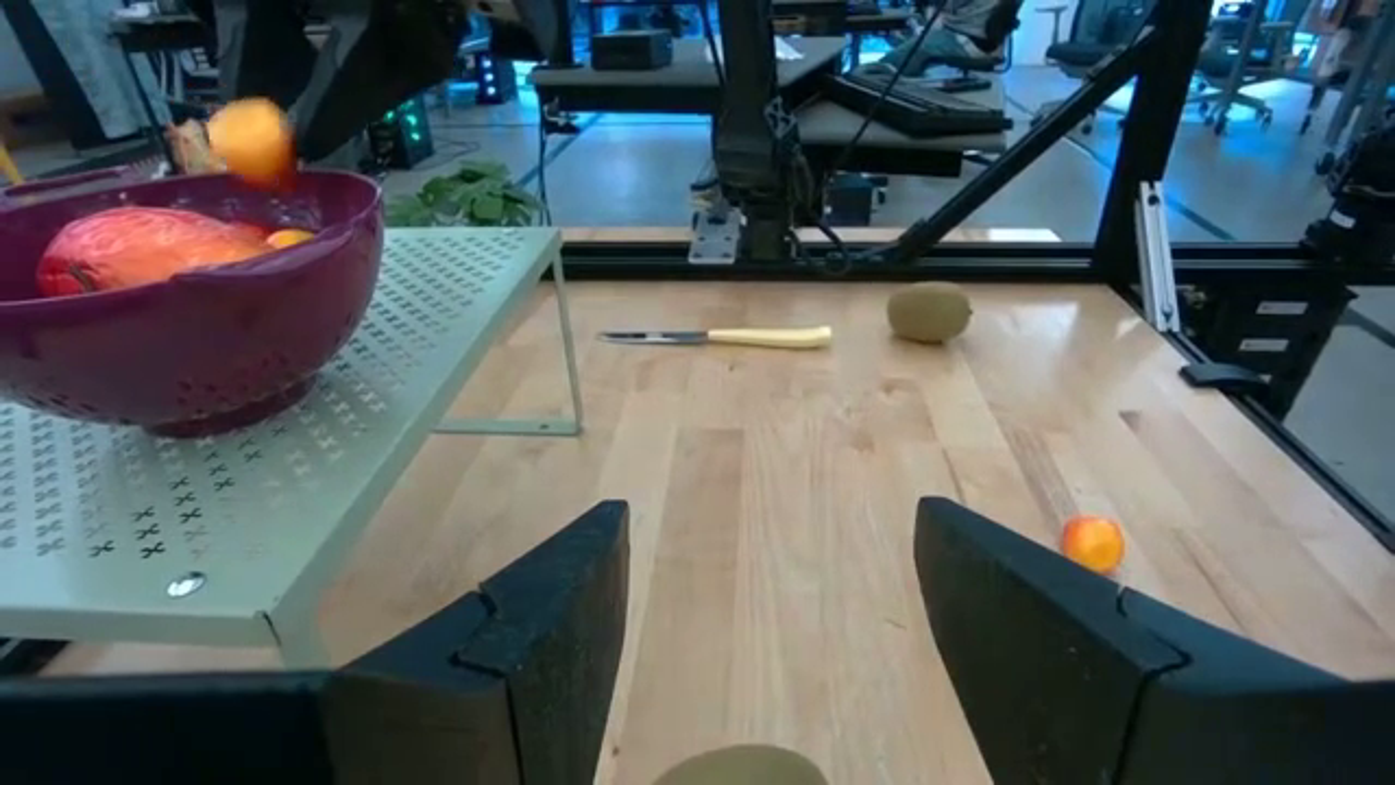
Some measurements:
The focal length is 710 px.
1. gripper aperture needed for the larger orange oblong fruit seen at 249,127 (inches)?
1.2
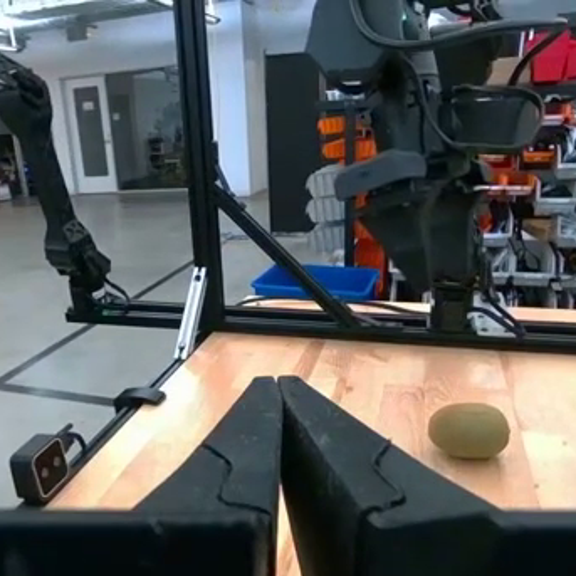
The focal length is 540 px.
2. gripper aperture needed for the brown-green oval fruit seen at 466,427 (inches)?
2.8
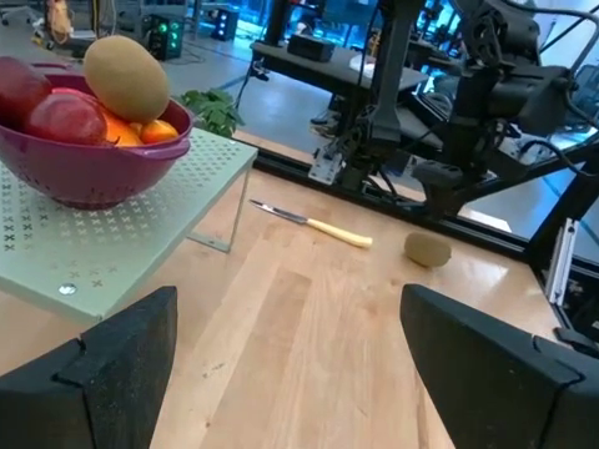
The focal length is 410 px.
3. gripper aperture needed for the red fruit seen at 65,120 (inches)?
1.2
